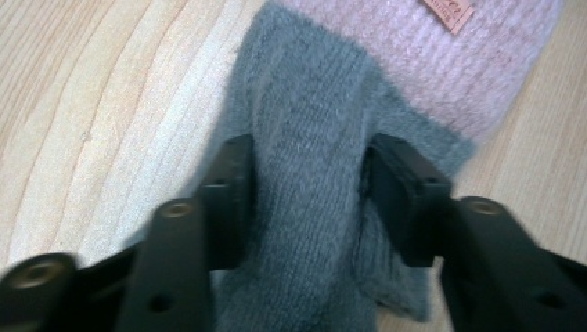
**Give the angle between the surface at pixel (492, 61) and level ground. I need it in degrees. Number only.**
9

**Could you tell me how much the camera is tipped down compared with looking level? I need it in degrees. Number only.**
80

